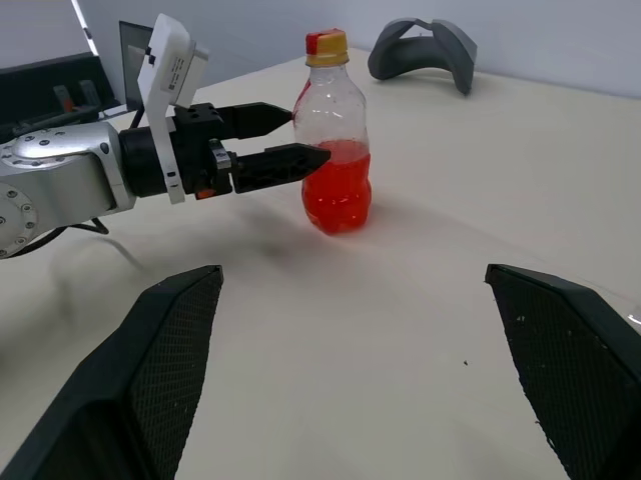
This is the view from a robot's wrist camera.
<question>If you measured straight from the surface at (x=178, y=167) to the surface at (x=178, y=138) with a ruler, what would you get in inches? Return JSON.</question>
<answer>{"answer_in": 0.7}</answer>
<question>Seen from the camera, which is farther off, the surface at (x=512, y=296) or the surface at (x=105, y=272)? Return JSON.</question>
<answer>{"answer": "surface at (x=105, y=272)"}</answer>
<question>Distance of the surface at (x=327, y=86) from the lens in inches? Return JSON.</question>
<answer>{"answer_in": 11.1}</answer>
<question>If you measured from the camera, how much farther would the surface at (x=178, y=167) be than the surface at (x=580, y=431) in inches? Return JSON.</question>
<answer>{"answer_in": 7.7}</answer>
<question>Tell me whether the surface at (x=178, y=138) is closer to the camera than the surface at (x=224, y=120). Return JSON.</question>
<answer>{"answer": true}</answer>
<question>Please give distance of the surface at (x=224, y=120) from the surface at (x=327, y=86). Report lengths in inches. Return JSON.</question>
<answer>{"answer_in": 3.5}</answer>
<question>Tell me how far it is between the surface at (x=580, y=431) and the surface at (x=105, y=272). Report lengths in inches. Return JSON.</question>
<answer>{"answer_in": 13.8}</answer>
